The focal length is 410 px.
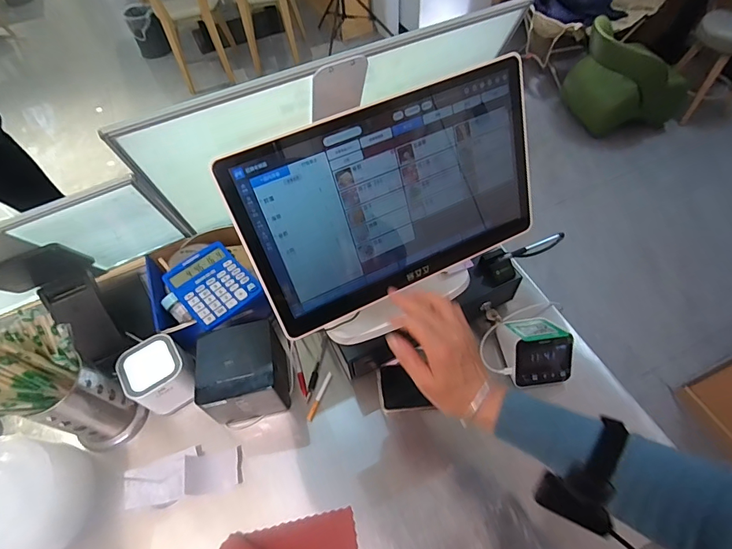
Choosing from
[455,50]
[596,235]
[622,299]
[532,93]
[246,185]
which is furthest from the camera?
[532,93]

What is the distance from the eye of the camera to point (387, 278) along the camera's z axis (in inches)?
20.94

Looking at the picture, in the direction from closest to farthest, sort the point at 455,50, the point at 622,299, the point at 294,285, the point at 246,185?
the point at 246,185, the point at 294,285, the point at 455,50, the point at 622,299

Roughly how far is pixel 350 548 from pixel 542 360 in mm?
396

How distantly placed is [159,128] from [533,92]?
7.409ft

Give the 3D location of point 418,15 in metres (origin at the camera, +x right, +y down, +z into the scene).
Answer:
(0.313, -1.553, 2.443)

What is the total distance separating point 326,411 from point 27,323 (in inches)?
24.61

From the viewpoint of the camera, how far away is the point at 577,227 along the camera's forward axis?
1.795 m

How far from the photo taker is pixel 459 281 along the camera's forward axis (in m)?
0.674

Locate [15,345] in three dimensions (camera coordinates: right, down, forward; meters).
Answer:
(-0.448, 0.091, 0.522)

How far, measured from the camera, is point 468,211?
538 millimetres

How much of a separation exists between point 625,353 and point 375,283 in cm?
139.6

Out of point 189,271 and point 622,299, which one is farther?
point 622,299

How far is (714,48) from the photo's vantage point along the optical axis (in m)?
1.765

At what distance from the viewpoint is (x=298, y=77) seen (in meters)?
0.523

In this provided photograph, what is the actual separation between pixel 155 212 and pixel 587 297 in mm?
1569

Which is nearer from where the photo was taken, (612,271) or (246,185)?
(246,185)

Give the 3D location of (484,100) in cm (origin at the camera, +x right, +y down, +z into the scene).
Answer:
(14.0, -20.6, 48.4)

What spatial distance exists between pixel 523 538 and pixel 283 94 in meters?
0.688

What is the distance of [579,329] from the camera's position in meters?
1.588

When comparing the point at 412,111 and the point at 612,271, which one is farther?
the point at 612,271

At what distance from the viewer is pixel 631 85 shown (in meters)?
1.784

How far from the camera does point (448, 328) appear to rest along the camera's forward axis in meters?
0.442
